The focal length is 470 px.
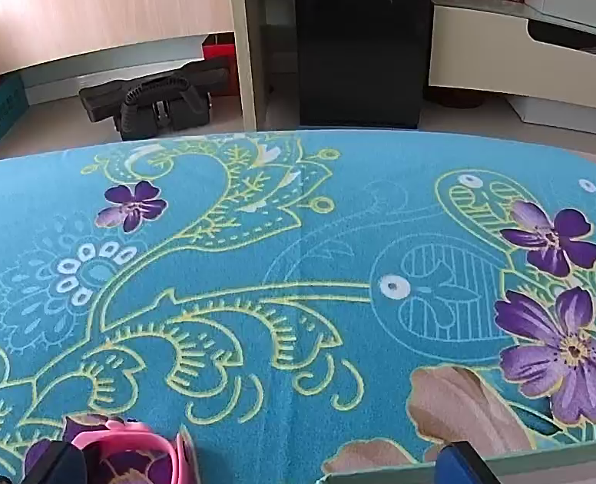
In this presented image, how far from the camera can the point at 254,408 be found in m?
0.178

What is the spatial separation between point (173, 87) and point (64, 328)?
2.741 feet

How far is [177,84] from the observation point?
3.066 ft

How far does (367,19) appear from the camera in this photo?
3.398 ft

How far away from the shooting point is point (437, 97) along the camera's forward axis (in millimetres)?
1285

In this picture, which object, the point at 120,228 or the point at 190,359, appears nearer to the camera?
the point at 190,359

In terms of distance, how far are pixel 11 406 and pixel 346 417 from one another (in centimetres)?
14.8

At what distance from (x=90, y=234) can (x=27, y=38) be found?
131.6 centimetres

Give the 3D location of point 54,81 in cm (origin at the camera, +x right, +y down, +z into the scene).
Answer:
(-83.1, -59.9, 144.1)

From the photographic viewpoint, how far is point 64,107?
144.3 cm

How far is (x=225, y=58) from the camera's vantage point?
1.264m

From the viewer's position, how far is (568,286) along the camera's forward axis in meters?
0.219

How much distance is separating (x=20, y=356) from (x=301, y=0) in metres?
1.041

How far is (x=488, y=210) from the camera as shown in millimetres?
259

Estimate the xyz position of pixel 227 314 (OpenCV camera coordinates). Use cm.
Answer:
(-3.2, 3.3, 21.0)

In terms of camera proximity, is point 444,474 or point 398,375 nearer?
point 444,474

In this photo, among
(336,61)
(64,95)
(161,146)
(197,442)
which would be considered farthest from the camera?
(64,95)

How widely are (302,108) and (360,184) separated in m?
0.970

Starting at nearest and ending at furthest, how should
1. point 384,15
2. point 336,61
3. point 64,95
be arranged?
point 384,15, point 336,61, point 64,95

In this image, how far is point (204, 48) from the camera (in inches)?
50.36

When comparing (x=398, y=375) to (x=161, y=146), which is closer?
(x=398, y=375)

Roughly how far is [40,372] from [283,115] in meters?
1.142

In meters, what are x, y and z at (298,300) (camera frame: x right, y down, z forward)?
(0.000, 0.027, 0.215)
